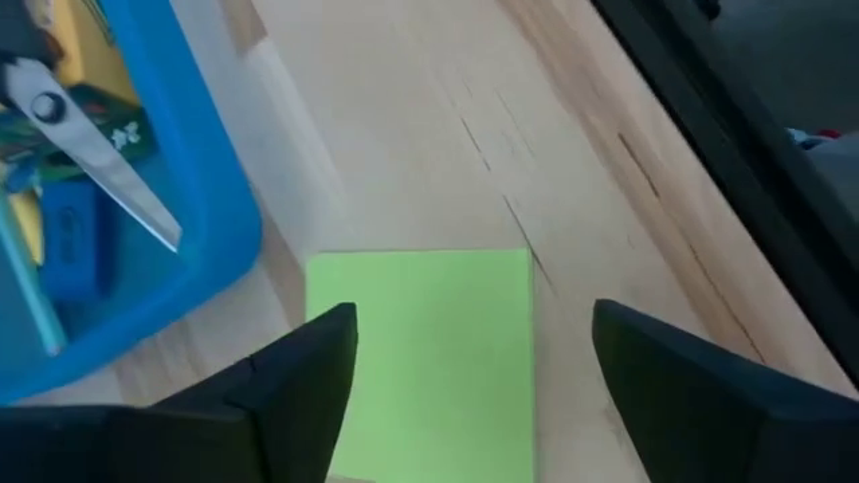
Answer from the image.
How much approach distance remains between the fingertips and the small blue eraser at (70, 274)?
66 millimeters
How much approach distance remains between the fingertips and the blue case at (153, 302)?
22 millimeters
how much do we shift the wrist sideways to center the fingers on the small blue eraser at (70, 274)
left 161 millimeters
